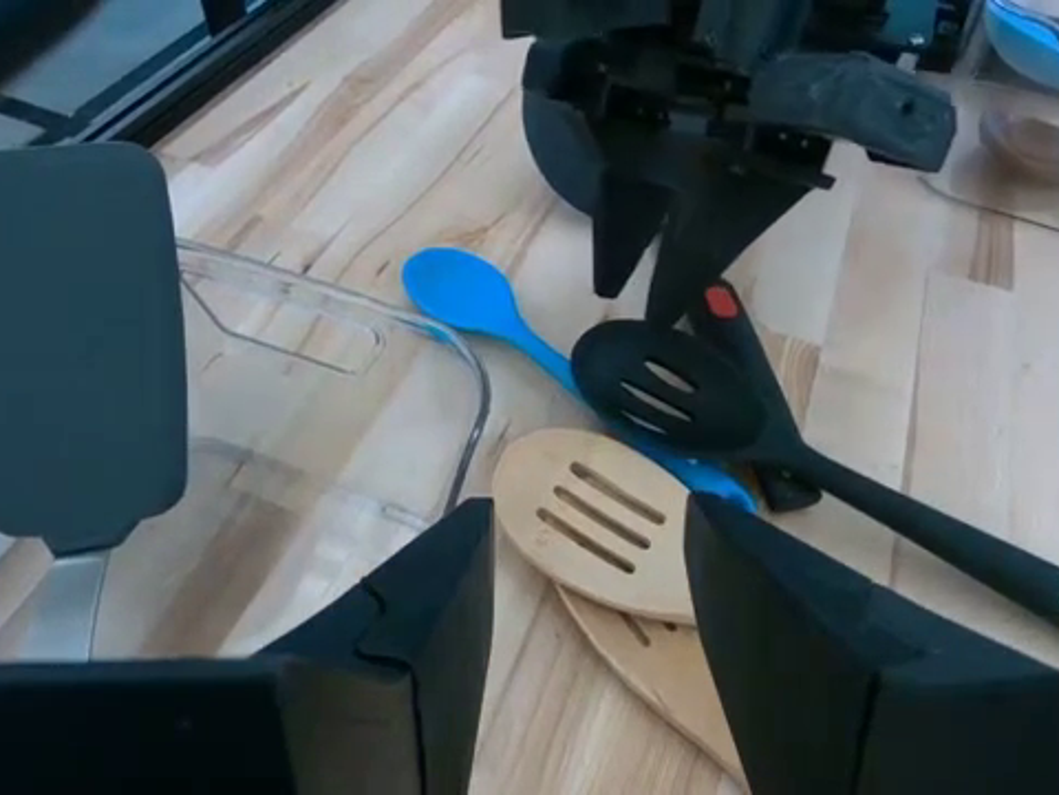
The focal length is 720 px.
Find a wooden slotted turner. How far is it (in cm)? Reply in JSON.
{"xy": [587, 500], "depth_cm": 27.5}
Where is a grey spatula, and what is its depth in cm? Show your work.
Position in the image: (34, 224)
Edges: (24, 151), (94, 610)
Size in pixels = √((94 − 24)² + (610 − 151)²) = 464 px
Real size ≈ 13.9 cm
Distance = focal length × real size ÷ size in pixels = 720 × 13.9 ÷ 464 = 21.6 cm
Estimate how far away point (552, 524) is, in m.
0.27
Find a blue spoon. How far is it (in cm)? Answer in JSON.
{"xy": [455, 285], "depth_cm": 34.6}
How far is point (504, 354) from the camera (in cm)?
33.9
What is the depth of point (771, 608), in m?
0.08
